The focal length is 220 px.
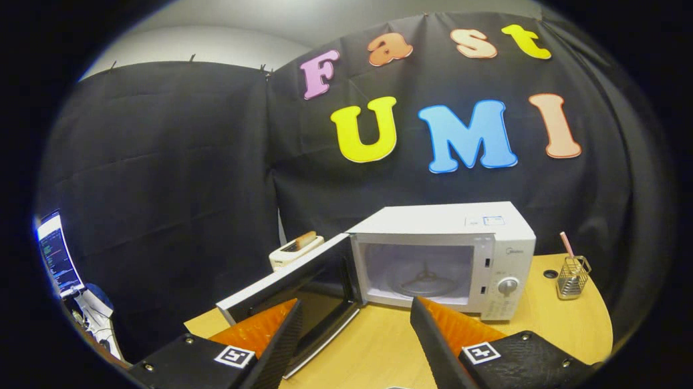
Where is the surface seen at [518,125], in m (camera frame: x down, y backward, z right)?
(-0.317, -0.578, 0.615)

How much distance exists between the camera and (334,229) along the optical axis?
1.071 meters

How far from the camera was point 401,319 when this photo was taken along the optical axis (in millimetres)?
415

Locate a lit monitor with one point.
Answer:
(59,253)

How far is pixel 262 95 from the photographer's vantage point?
3.923ft

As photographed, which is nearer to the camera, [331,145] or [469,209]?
[469,209]

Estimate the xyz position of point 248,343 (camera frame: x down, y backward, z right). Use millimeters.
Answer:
(78, -72, -48)

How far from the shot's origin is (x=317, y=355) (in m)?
0.331

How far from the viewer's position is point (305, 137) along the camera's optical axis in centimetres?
110.6

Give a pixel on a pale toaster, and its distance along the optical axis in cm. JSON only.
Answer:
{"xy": [295, 249], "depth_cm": 68.2}

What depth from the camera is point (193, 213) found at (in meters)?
0.827

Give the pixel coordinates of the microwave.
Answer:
[451, 261]

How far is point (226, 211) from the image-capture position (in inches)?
38.60

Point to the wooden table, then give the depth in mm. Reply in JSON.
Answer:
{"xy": [371, 355], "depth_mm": 312}

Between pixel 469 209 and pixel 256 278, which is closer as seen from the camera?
pixel 469 209

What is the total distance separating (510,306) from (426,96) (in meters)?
0.851

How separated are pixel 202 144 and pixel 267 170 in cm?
44.0

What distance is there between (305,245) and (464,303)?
527 mm

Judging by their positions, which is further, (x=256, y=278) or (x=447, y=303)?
(x=256, y=278)

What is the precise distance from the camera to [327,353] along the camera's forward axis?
1.095 feet

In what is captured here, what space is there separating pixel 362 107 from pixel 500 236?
2.761 ft

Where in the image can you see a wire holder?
(573, 278)
